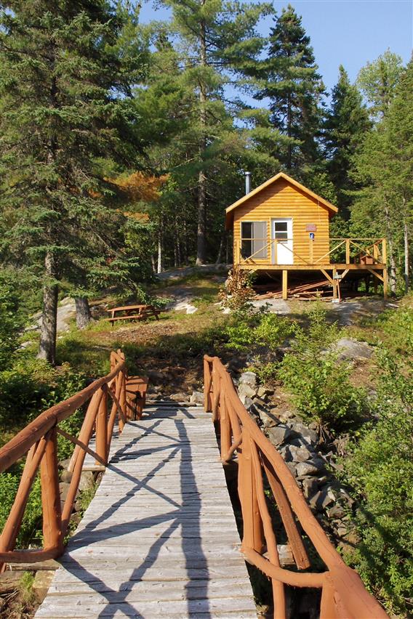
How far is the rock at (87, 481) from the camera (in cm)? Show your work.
Edges: (84, 471), (84, 491)
Physical size ≈ 29.6 cm
Size in the image = 491 - 471 = 20 px
Focal length ≈ 440 px
Distance from the camera = focal length * physical size / size in the image = 440 * 29.6 / 20 = 651.2 cm
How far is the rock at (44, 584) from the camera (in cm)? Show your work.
Edges: (52, 570), (40, 601)
Physical size ≈ 29.8 cm
Size in the image = sqrt((52 - 40)^2 + (601 - 570)^2) = 33 px
Distance from the camera = focal length * physical size / size in the image = 440 * 29.8 / 33 = 397.3 cm
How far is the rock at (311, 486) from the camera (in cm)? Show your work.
Edges: (308, 477), (308, 499)
Physical size ≈ 35.2 cm
Size in the image = 499 - 477 = 22 px
Distance from the camera = focal length * physical size / size in the image = 440 * 35.2 / 22 = 704.0 cm
